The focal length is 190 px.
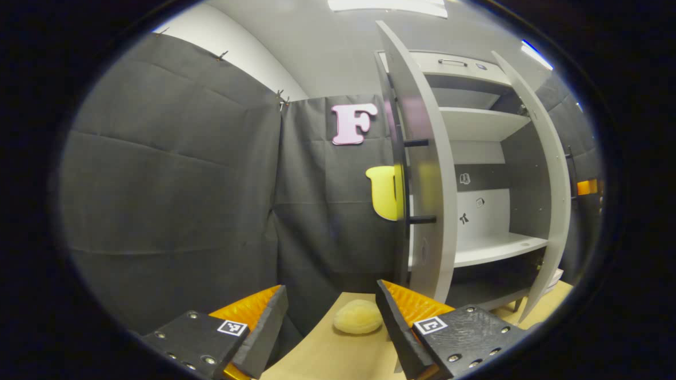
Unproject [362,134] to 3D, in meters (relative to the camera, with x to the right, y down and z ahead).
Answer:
(0.145, -0.379, 1.040)

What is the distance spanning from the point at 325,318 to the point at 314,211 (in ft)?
2.017

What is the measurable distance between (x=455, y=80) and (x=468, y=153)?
34.9 centimetres

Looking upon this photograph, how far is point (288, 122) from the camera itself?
3.805 feet

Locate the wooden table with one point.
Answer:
(319, 362)

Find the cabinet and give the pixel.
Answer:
(495, 185)

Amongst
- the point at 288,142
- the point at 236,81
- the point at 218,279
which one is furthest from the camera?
the point at 288,142

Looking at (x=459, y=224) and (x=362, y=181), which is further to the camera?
(x=362, y=181)

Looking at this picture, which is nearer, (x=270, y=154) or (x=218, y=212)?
(x=218, y=212)

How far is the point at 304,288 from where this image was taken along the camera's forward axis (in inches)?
34.91

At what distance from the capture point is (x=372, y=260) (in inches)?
33.98

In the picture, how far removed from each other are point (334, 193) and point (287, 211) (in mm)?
290

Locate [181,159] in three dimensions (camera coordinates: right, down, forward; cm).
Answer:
(-57.1, -13.2, 48.0)

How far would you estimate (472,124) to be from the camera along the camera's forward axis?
47.3cm

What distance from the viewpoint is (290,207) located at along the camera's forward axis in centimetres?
100.4

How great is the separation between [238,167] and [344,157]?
574 mm

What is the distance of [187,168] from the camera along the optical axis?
50.6cm

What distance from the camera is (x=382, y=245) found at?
87.1cm

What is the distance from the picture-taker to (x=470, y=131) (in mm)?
536
